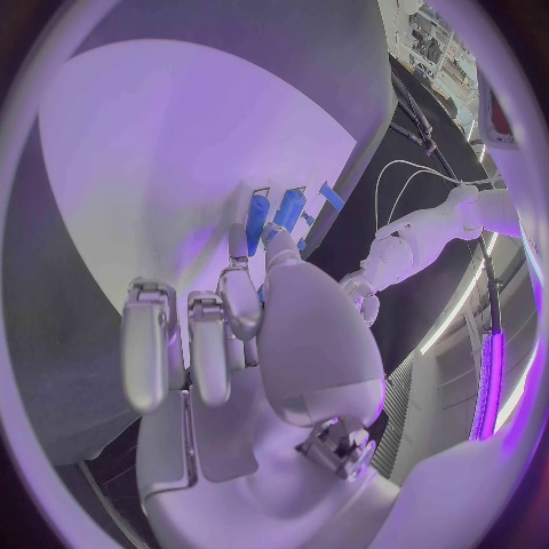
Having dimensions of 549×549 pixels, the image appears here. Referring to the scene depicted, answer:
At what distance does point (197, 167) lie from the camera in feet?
0.246

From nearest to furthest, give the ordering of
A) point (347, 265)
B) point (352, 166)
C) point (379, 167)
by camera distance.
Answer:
point (352, 166), point (379, 167), point (347, 265)

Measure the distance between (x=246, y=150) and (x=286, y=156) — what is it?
0.051 metres

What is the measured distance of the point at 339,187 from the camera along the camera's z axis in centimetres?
36.6

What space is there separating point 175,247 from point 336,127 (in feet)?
0.715

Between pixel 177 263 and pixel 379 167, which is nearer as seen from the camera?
pixel 177 263

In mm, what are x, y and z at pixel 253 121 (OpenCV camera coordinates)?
(-10, -79, 81)

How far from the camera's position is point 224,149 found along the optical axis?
8.1 centimetres

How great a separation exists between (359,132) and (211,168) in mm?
312

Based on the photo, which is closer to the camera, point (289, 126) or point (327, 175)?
point (289, 126)

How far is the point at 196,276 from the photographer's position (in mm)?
138

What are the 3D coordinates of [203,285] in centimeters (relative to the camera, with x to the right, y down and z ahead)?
(-7.1, 1.0, 15.7)

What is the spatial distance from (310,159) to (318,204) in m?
0.141

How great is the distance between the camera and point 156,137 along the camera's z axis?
0.158 feet

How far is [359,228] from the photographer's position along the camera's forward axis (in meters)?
0.679

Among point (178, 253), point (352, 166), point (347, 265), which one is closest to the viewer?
point (178, 253)

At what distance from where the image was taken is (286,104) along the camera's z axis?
0.088 metres

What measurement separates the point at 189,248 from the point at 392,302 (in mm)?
1100

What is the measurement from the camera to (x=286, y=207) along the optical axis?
0.458 feet

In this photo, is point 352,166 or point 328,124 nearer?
point 328,124

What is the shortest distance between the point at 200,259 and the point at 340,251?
0.827 meters

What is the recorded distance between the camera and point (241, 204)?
0.125 meters

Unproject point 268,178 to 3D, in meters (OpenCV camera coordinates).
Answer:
(-0.001, -0.069, 0.130)
